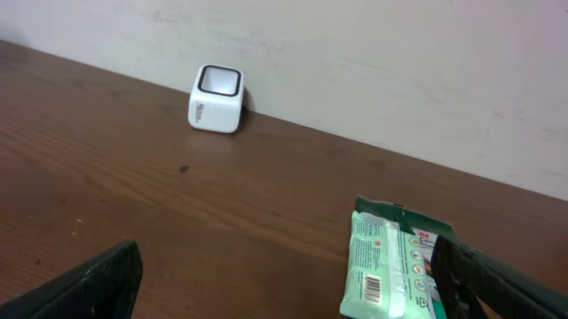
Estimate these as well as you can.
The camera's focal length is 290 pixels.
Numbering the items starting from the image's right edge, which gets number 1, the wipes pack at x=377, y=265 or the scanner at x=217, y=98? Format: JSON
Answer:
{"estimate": "the wipes pack"}
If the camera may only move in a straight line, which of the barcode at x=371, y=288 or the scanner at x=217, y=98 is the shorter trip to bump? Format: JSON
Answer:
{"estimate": "the barcode"}
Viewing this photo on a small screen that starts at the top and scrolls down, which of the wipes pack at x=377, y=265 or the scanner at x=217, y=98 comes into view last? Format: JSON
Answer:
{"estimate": "the wipes pack"}
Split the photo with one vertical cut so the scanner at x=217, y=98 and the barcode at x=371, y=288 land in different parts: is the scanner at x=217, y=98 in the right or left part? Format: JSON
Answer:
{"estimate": "left"}
